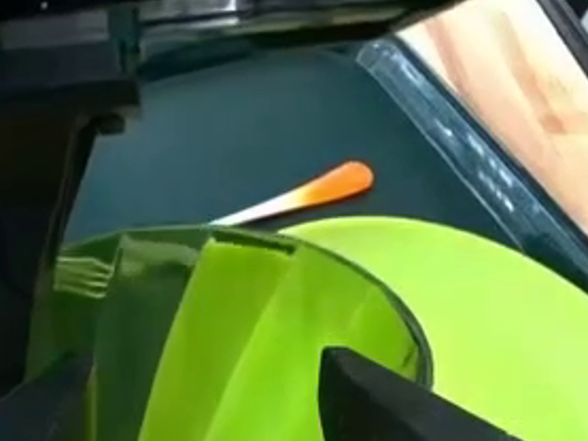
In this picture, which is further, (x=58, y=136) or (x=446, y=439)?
(x=58, y=136)

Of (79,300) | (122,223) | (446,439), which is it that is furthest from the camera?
(122,223)

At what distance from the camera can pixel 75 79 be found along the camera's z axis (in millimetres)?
107

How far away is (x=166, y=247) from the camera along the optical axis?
16.6cm

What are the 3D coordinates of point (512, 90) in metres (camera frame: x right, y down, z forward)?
(0.140, -0.085, 0.498)

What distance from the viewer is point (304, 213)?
1.307 ft

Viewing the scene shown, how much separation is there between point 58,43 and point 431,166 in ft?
1.130

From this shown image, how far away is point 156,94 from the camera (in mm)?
437

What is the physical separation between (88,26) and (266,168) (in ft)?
0.986

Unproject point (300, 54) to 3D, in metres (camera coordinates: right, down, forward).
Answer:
(0.002, -0.112, 0.483)

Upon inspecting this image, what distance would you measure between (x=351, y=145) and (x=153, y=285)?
29.1cm

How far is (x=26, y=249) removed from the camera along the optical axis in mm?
118

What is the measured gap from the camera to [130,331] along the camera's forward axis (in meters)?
0.152

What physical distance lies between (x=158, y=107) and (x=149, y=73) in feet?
0.091

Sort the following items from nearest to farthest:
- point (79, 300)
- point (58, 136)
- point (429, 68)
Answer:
point (58, 136) < point (79, 300) < point (429, 68)

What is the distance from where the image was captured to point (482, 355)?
35.8 cm

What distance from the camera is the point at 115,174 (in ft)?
1.280

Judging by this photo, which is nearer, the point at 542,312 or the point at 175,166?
the point at 542,312

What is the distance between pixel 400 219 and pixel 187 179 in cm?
12.0

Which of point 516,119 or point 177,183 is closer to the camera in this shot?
point 177,183

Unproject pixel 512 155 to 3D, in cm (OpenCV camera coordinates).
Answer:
(11.9, -3.5, 42.0)

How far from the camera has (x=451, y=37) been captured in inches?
20.64
